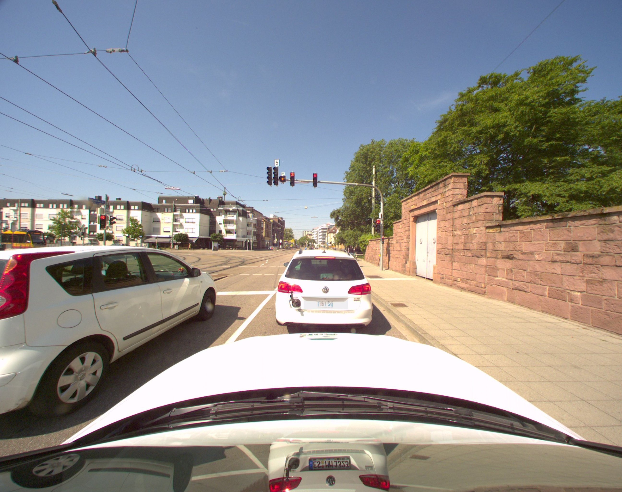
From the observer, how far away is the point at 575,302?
13.7 feet

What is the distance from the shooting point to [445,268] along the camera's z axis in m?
8.25

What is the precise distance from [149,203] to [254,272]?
69140 millimetres

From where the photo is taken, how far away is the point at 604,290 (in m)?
3.76

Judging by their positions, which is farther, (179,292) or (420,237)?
(420,237)

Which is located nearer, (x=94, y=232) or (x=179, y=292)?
(x=179, y=292)

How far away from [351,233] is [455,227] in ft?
103

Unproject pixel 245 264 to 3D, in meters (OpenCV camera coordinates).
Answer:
(-5.55, 1.60, 18.59)

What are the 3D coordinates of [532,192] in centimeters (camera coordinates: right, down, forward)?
(921, -220, 988)

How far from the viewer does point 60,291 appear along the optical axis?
2.16 m

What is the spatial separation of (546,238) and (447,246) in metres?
3.42

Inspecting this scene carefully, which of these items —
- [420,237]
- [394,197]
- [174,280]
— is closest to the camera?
[174,280]

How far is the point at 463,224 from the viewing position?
7339mm

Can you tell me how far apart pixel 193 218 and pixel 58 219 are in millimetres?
27138

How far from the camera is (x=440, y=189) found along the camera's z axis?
867 cm

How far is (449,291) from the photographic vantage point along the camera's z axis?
23.7 ft

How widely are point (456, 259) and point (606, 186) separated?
7.49 metres

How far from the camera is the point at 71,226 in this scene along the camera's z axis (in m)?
55.0

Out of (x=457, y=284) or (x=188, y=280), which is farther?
(x=457, y=284)

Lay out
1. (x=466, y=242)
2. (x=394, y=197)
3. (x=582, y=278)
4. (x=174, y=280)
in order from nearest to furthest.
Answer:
(x=174, y=280) < (x=582, y=278) < (x=466, y=242) < (x=394, y=197)

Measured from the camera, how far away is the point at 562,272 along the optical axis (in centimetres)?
442

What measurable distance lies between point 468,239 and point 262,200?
1724 cm

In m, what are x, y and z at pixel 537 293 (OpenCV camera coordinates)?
(4.68, 1.01, 4.90)
